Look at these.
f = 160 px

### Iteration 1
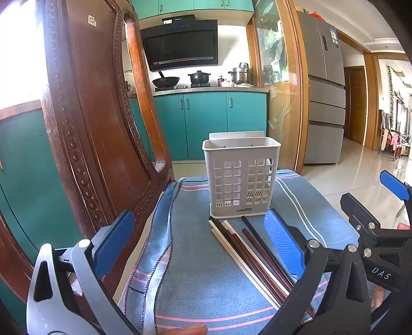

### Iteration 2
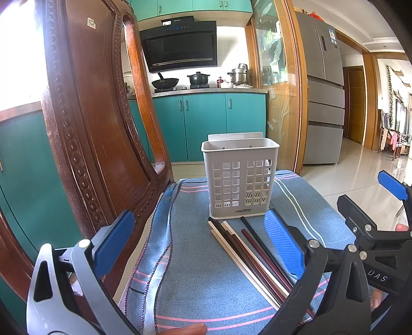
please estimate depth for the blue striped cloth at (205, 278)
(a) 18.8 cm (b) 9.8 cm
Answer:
a
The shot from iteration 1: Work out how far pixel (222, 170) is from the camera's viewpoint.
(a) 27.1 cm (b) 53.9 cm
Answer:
a
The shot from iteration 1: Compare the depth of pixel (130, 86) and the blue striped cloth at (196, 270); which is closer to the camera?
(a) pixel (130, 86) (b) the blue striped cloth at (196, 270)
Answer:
b
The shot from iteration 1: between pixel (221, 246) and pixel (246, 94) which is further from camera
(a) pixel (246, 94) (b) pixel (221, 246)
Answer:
a
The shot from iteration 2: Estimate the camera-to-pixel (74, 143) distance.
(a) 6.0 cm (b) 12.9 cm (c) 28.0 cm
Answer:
b
